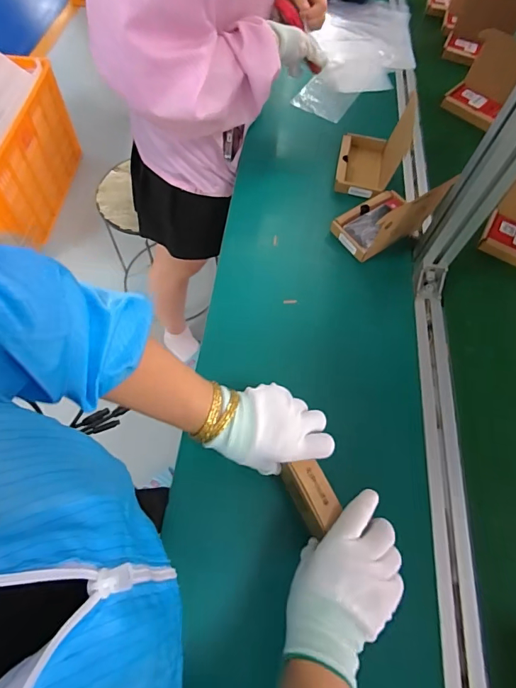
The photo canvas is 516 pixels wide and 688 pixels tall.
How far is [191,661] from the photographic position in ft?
1.438

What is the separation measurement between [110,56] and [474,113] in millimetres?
753

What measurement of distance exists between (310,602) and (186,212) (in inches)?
29.39

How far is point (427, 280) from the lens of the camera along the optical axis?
0.655 meters

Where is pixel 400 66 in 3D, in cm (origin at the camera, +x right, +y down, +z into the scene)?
(33.5, -65.9, 91.6)

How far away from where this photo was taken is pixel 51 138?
5.072ft

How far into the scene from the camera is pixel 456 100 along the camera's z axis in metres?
0.855

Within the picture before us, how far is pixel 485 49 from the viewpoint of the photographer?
32.09 inches

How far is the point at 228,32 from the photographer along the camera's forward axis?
0.562 metres

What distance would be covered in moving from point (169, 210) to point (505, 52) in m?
0.778

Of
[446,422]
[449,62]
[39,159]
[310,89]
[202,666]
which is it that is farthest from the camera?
[39,159]

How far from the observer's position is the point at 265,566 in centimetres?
47.4

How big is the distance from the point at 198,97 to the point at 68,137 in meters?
1.496

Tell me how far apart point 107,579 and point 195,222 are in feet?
2.661

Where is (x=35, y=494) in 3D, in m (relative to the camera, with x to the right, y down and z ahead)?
(-0.099, 0.064, 0.193)

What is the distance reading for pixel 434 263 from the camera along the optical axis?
63.1 centimetres

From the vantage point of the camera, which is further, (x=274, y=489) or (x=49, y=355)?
(x=274, y=489)

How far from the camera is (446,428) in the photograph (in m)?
0.587

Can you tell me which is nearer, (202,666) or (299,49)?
(202,666)

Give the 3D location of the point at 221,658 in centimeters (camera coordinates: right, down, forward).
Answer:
(-3.5, 28.4, 42.9)

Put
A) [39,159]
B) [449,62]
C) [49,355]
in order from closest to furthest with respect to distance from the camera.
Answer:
[49,355]
[449,62]
[39,159]

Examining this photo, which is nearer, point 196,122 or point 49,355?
point 49,355

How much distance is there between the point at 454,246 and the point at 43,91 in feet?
5.223
